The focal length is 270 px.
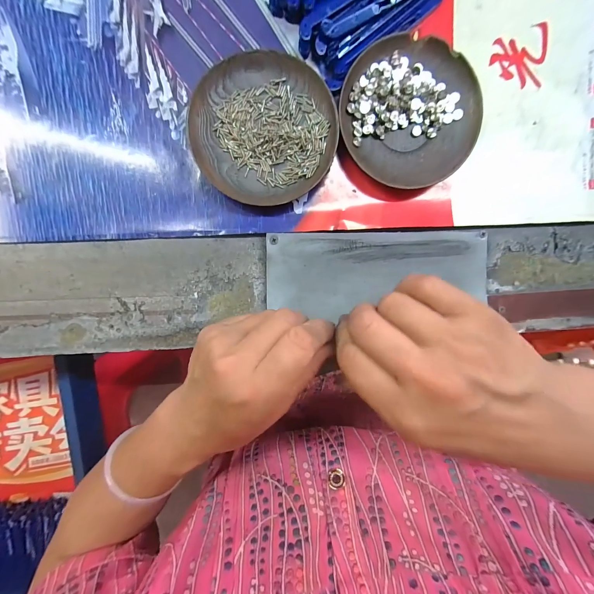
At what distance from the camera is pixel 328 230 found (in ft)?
0.779

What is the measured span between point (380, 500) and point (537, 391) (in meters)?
0.149

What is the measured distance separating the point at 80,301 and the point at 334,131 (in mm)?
264

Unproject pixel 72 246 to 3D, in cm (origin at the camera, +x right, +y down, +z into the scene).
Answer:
(-19.7, -4.4, 23.9)

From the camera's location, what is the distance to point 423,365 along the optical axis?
127 mm

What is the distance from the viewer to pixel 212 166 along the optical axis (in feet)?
0.733

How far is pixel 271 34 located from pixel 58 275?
275mm

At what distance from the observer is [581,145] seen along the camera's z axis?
0.244 m

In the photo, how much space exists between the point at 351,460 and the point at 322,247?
185 millimetres

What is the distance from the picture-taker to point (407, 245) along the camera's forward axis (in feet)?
0.796

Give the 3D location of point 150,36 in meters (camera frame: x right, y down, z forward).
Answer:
(-0.120, -0.214, 0.223)

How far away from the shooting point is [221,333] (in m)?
0.168

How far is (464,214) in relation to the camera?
24.2 centimetres

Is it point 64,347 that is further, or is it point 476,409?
point 64,347

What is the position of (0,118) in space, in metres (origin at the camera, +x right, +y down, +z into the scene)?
(-0.241, -0.145, 0.221)

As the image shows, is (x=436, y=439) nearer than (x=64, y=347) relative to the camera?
Yes

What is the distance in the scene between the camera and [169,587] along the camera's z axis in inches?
6.53

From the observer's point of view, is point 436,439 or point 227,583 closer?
point 436,439

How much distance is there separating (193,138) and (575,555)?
1.185 ft

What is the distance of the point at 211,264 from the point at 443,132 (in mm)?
230

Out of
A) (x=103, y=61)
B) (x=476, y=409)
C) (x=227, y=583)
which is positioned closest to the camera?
(x=476, y=409)

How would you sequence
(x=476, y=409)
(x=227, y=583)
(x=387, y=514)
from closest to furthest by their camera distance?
(x=476, y=409) → (x=227, y=583) → (x=387, y=514)

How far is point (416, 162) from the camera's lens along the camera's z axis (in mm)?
233
